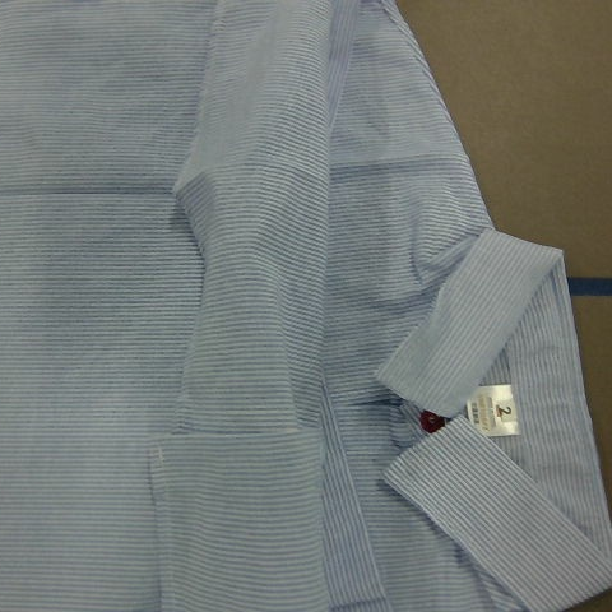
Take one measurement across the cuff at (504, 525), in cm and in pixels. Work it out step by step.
Actual size ≈ 4.5 cm
Edge pixels: (475, 558), (539, 487)
Size in pixels = sqrt((539 - 475)^2 + (558 - 487)^2) = 96 px
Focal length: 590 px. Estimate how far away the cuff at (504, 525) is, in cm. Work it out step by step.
Depth = focal length * actual size / size in pixels = 590 * 4.5 / 96 = 27.7 cm
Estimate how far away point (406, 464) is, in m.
0.281
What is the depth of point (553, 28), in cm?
33.7
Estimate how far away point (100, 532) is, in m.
0.282
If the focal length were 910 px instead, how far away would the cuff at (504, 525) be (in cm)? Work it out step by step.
Depth = focal length * actual size / size in pixels = 910 * 4.5 / 96 = 42.7 cm
